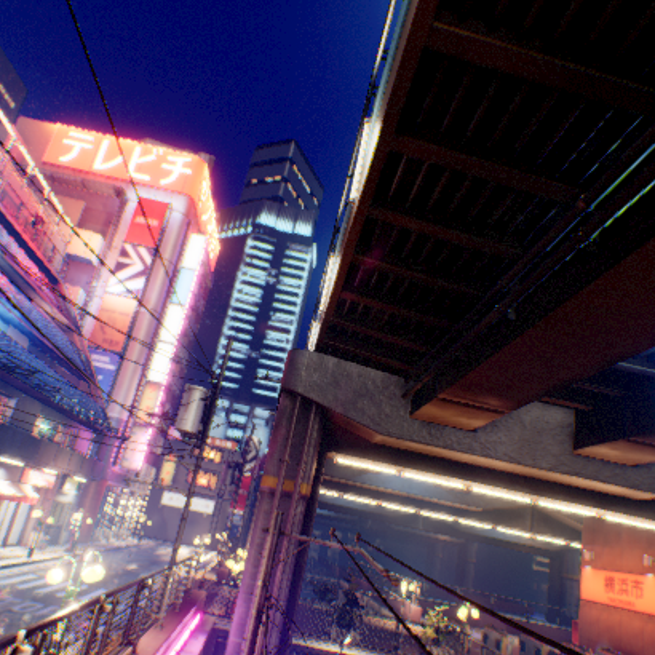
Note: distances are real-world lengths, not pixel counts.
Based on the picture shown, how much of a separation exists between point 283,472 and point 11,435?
12661mm

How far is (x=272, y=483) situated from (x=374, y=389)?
4.43m

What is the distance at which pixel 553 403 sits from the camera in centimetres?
1761

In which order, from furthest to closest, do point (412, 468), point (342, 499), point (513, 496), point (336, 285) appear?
point (342, 499)
point (513, 496)
point (412, 468)
point (336, 285)

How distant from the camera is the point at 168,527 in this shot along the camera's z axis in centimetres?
5733

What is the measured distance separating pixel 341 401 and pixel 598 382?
24.4 ft

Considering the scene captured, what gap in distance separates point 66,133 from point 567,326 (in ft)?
158

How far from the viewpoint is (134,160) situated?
45.2 meters

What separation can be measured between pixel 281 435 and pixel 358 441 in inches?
110

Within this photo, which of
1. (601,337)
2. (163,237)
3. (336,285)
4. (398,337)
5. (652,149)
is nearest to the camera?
(652,149)

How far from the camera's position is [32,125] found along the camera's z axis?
149ft

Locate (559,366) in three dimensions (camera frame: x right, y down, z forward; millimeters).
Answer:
(4756, 864, 10650)

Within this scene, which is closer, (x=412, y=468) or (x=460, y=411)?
(x=460, y=411)

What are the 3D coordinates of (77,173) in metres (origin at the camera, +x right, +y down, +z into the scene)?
(-21.35, -12.87, 44.23)

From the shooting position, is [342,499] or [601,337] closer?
[601,337]

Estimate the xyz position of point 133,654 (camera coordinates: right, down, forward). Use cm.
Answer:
(-338, 571, 828)

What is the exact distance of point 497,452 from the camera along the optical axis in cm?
1623

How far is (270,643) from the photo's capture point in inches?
548

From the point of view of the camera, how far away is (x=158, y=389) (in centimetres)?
3993

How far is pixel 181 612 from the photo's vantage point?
1268 cm

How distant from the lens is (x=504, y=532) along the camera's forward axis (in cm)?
5025

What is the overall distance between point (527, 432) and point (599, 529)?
13791mm

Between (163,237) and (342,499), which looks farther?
(342,499)
